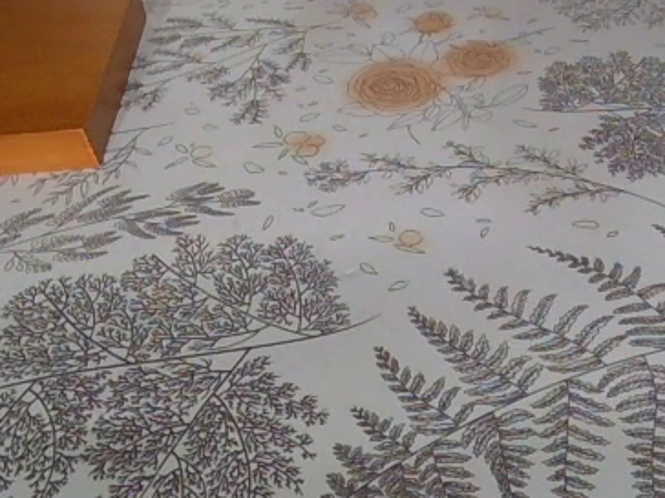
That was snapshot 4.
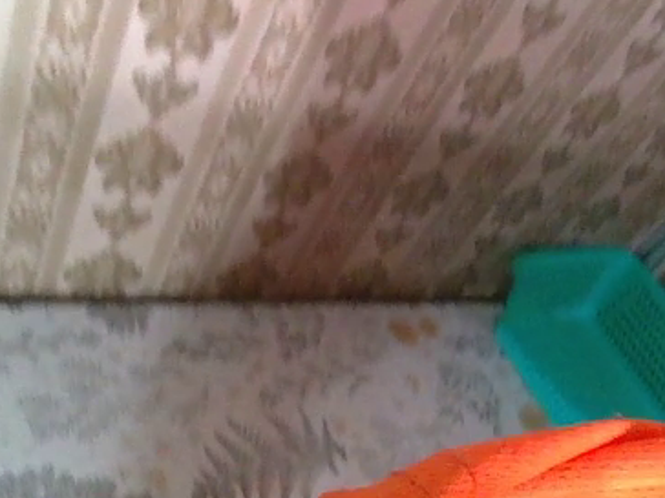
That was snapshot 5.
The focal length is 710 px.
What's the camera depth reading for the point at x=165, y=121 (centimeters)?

55.1 centimetres

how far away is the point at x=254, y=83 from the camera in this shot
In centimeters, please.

55.0 centimetres

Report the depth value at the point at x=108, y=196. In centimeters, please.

58.9 centimetres

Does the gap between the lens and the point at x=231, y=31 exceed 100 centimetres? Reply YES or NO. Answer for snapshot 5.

NO

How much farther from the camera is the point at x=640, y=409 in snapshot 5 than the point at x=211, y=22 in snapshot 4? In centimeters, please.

53.2 centimetres

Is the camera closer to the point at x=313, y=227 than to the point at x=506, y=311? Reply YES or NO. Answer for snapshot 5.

YES

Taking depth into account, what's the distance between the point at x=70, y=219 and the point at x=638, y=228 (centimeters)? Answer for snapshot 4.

19.6 centimetres

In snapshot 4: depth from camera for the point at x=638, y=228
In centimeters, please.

22.9 centimetres

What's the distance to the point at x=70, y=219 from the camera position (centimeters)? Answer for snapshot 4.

25.8 centimetres

